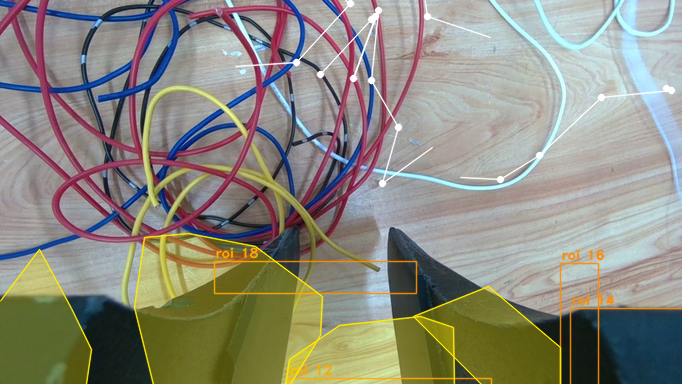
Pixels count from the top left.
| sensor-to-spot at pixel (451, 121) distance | 169 mm. |
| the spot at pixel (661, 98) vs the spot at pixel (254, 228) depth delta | 49 mm. |
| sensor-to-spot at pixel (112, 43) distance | 135 mm. |
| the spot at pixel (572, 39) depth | 183 mm. |
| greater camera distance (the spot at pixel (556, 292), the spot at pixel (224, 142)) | The spot at pixel (556, 292). |
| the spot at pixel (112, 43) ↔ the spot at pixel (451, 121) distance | 147 mm. |
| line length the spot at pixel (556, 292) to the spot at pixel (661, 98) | 127 mm. |
